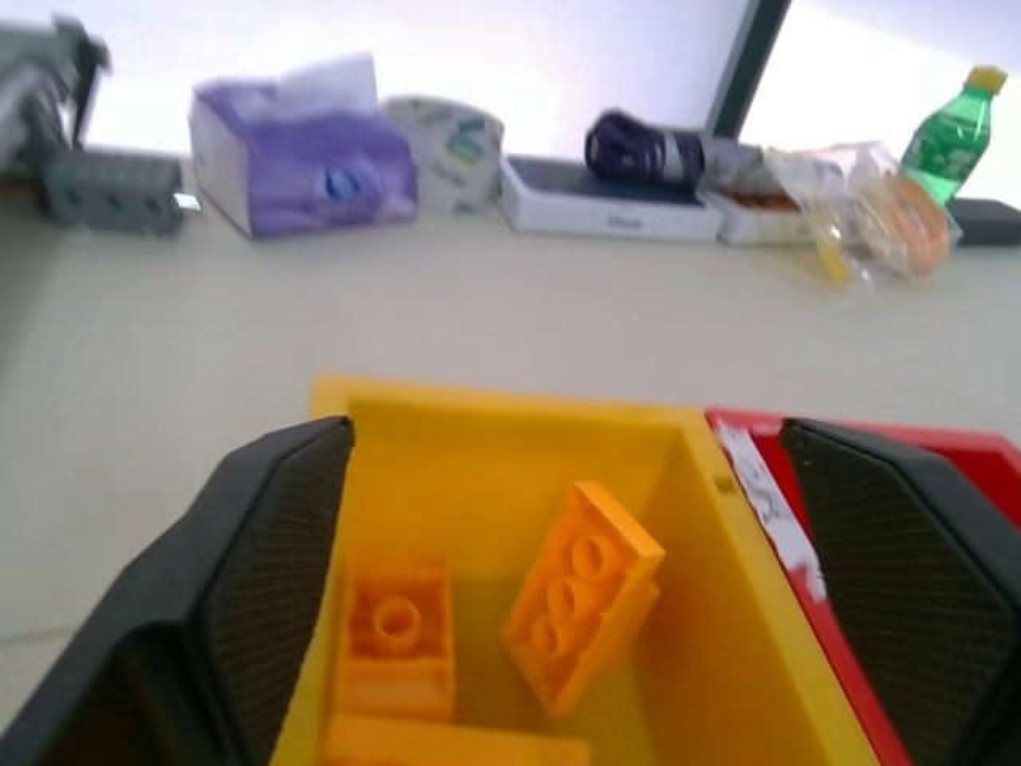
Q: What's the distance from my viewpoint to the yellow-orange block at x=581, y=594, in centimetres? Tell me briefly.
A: The yellow-orange block at x=581, y=594 appears at a camera distance of 17.1 centimetres.
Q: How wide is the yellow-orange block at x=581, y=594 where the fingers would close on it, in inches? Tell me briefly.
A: A grasp on the yellow-orange block at x=581, y=594 requires a jaw opening of about 1.3 inches.
